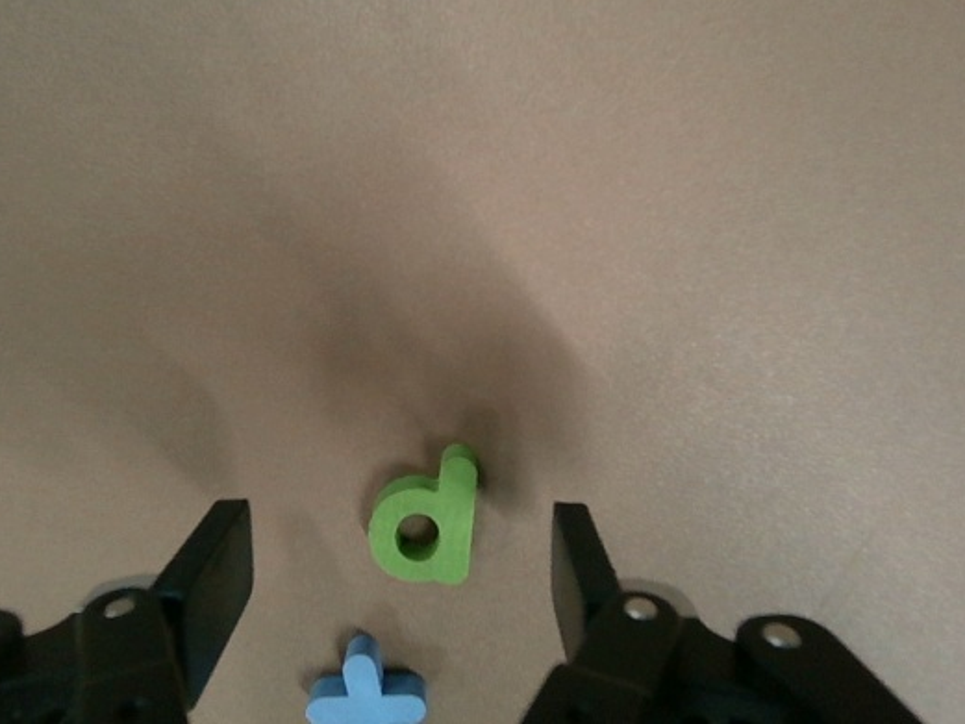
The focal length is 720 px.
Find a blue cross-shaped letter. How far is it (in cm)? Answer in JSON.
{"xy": [369, 686], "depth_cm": 17.6}
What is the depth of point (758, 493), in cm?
17.2
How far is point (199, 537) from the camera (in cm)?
13.7
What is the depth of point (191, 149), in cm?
16.4
